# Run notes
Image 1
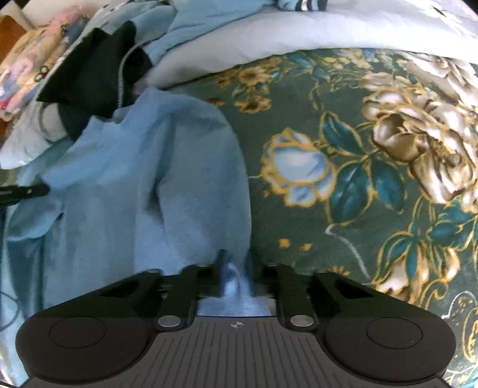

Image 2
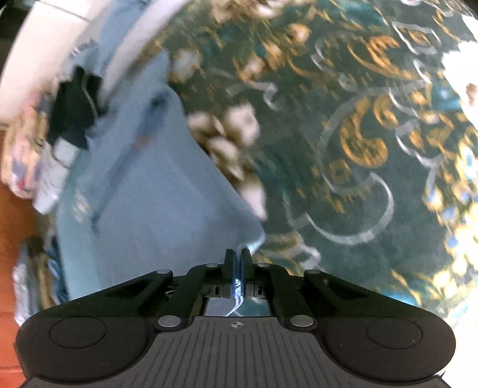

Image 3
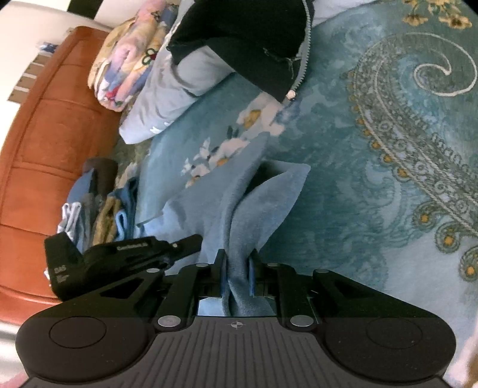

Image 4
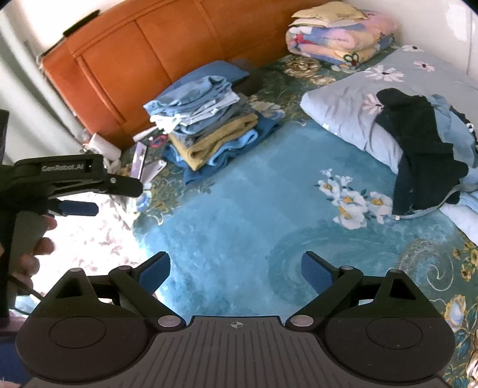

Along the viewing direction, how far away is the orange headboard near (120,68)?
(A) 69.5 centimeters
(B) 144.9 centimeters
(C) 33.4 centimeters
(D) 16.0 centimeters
(A) 69.5 centimeters
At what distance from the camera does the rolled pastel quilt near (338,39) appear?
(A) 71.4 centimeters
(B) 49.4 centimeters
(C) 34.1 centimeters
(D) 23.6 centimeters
(A) 71.4 centimeters
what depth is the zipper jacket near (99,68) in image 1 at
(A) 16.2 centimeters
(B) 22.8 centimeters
(B) 22.8 centimeters
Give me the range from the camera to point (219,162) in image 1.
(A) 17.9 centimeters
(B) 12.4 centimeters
(A) 17.9 centimeters
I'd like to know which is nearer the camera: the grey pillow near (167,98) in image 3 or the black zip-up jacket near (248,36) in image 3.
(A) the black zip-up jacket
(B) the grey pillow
(A) the black zip-up jacket
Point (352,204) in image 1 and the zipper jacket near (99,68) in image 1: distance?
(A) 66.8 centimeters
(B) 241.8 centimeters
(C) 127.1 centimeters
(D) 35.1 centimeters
(D) 35.1 centimeters
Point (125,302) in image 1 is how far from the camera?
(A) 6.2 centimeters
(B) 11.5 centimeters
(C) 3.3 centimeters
(A) 6.2 centimeters
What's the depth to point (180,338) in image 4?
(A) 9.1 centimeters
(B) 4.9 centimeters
(B) 4.9 centimeters
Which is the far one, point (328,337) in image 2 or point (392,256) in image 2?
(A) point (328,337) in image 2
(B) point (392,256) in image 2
(B) point (392,256) in image 2
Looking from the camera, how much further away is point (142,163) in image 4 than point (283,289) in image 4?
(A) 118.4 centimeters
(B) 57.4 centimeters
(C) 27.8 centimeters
(C) 27.8 centimeters
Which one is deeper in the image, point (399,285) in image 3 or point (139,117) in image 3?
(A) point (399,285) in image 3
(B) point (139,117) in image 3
(B) point (139,117) in image 3
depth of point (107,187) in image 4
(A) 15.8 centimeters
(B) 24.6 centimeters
(A) 15.8 centimeters
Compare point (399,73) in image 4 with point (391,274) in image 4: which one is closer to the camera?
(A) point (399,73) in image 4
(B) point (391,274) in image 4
(B) point (391,274) in image 4
